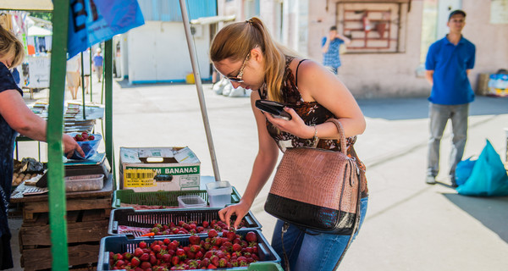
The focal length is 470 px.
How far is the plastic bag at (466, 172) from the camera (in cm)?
558.6
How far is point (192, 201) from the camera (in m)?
3.182
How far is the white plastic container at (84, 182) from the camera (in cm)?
282.0
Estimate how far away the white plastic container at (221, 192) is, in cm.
316.8
